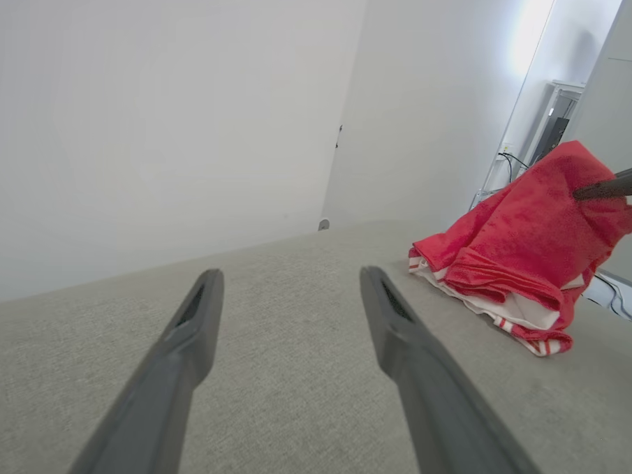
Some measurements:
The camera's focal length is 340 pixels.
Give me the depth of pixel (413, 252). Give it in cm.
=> I'd say 42.7 cm.
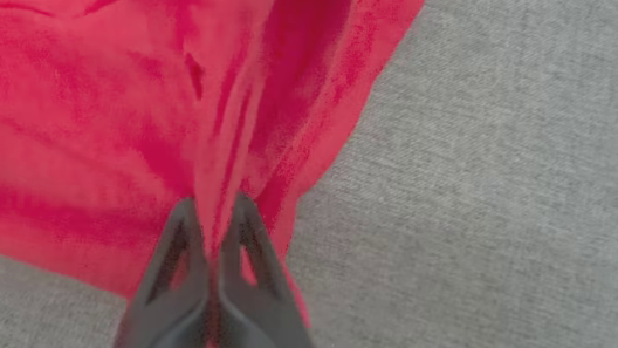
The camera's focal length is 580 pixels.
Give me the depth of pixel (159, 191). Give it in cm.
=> I'd say 14.7 cm.
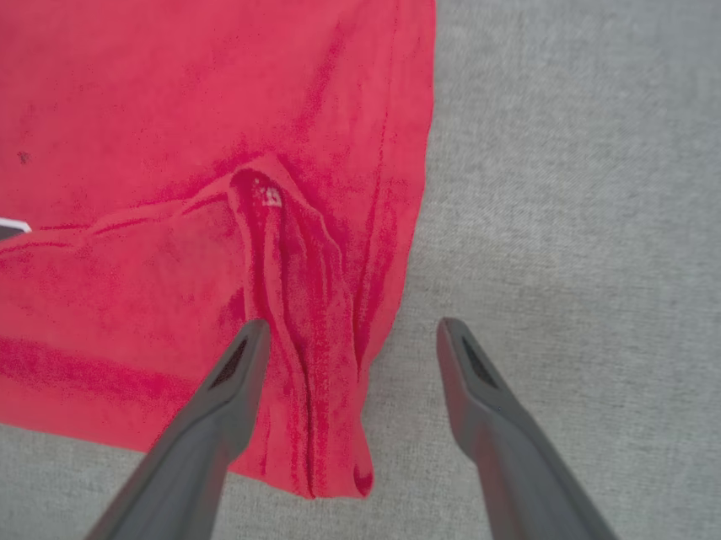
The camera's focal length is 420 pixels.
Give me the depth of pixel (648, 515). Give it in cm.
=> I'd say 15.4 cm.
